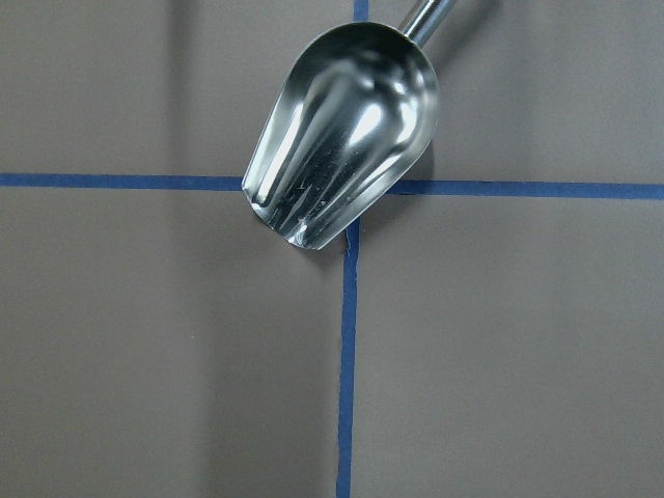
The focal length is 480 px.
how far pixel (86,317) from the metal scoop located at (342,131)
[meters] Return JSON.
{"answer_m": 0.23}
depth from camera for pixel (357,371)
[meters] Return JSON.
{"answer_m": 0.33}
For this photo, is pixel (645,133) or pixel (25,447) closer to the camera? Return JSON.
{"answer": "pixel (645,133)"}
